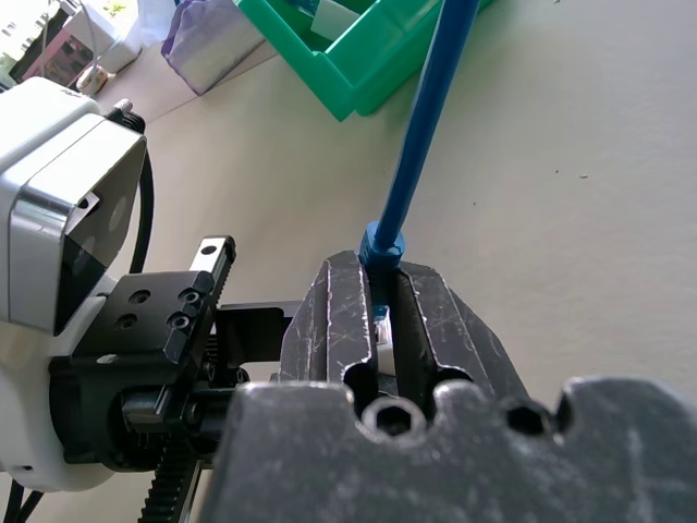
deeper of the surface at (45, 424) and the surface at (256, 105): The surface at (256, 105)
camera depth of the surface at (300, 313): 8 cm
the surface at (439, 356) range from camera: 7 cm
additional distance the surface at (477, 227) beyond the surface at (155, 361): 6 cm
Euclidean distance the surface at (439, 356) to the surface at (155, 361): 7 cm
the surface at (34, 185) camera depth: 8 cm
